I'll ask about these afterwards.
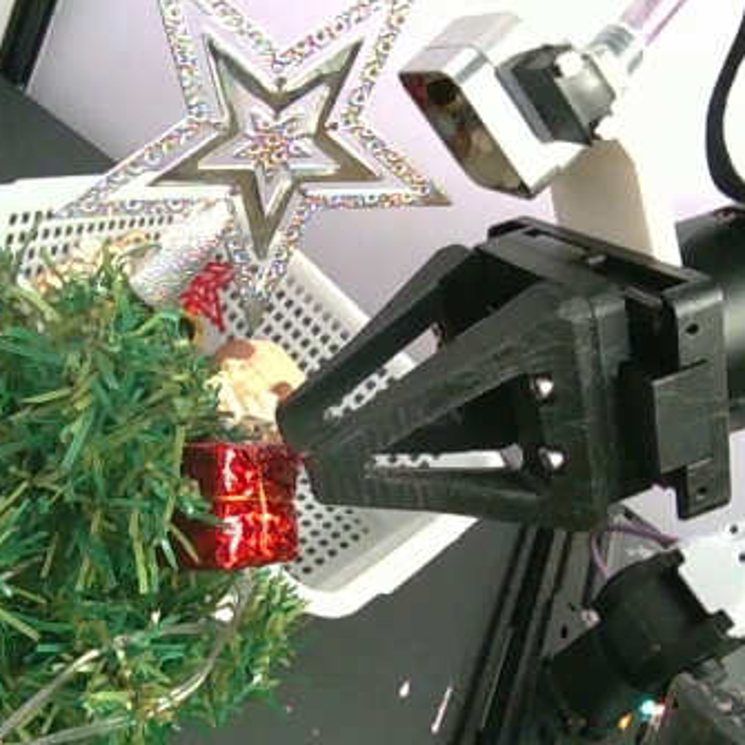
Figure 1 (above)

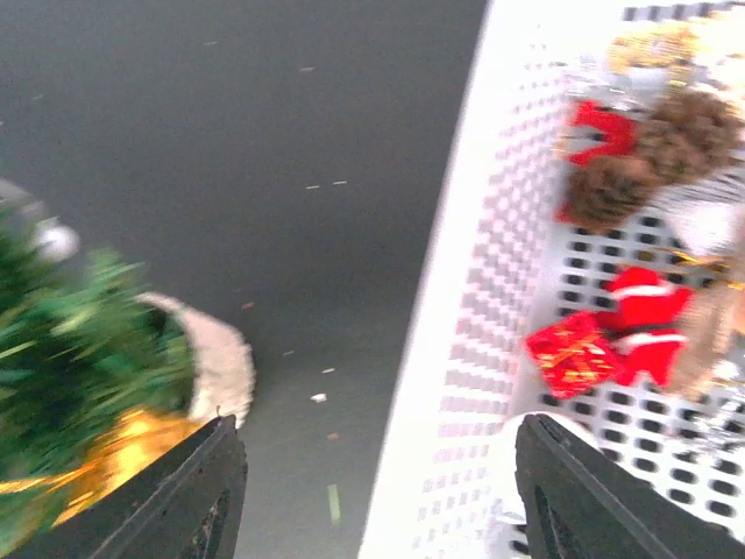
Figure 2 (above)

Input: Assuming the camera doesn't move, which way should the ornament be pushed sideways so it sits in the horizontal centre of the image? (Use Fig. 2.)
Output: Left
